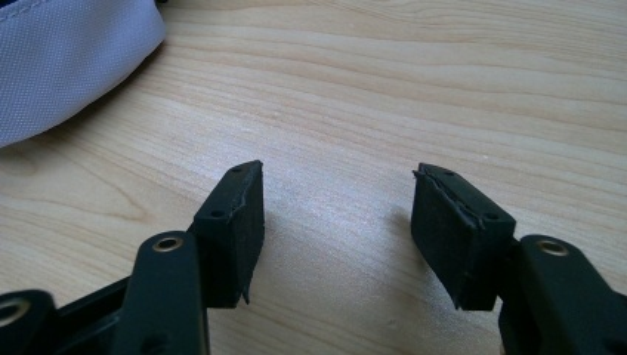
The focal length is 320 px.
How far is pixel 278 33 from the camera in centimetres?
15.7

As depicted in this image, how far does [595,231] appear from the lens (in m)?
0.108

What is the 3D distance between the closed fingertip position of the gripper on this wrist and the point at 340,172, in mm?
11

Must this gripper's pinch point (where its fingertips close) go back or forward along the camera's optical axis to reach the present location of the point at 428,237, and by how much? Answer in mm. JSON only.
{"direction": "back", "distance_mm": 28}

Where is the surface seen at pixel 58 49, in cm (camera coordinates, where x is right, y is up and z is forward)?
(-8.7, 4.3, 10.9)

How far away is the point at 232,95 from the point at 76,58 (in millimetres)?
56

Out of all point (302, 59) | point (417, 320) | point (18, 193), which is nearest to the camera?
point (417, 320)

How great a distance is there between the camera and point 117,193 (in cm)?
11.5

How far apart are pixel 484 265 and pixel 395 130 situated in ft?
0.235

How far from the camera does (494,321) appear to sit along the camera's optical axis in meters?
0.094

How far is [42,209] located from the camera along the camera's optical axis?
112mm

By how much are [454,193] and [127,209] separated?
0.343 ft

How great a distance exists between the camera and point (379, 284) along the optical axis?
9.9cm

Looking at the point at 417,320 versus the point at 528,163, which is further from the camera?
the point at 528,163

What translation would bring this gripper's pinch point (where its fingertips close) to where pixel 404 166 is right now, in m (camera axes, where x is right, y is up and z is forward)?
(0.025, 0.011, 0.008)

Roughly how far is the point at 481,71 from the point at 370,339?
0.124 m

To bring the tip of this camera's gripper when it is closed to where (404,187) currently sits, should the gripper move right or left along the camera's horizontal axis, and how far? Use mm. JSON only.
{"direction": "right", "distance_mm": 24}

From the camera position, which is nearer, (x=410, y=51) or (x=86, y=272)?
(x=86, y=272)

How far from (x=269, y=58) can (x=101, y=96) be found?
0.075 metres

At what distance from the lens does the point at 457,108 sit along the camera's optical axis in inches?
5.29

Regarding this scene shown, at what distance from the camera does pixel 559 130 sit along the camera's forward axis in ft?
0.424

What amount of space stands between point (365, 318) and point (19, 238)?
116 millimetres

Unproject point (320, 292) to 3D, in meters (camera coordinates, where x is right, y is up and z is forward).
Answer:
(0.002, -0.035, 0.098)

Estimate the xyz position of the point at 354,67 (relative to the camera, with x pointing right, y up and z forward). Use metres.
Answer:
(0.019, 0.050, 0.145)

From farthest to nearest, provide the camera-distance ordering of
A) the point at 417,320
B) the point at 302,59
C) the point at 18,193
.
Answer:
the point at 302,59, the point at 18,193, the point at 417,320

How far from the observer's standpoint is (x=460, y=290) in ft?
0.231

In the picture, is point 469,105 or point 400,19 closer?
point 469,105
